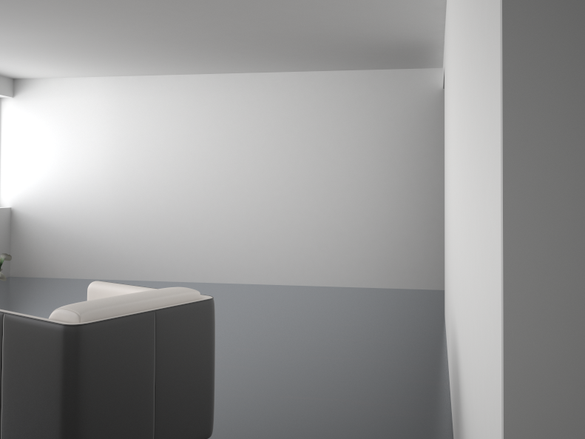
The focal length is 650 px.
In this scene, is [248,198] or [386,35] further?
[248,198]

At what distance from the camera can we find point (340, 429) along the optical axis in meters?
3.19

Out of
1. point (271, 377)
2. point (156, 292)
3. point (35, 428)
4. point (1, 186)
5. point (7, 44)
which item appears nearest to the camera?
point (35, 428)

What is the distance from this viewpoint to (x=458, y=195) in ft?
7.48

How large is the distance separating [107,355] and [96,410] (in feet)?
0.64

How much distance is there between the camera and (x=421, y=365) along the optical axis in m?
4.28

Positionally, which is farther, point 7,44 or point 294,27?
point 7,44

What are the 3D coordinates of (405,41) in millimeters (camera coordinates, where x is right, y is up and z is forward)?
(1043, 1642, 5858)

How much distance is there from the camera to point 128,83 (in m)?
8.01

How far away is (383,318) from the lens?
5.77 m

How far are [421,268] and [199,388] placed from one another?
4.83 meters

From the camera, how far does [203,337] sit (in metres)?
2.90

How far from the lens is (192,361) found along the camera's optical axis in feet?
9.38

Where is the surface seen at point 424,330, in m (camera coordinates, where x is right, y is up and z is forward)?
(1.07, -0.89, 5.29)

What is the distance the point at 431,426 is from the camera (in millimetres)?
3221

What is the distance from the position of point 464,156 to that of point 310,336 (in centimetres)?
345

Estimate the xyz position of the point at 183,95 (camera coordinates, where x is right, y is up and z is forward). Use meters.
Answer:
(-1.32, 1.50, 7.86)

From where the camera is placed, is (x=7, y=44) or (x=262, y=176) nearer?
(x=7, y=44)

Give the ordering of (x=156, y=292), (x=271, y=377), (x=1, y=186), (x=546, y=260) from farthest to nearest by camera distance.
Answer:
(x=1, y=186), (x=271, y=377), (x=156, y=292), (x=546, y=260)

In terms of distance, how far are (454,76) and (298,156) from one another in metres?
4.87

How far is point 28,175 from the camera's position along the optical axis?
8.35 metres

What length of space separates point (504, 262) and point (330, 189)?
674cm

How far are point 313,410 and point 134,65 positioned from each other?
16.6ft
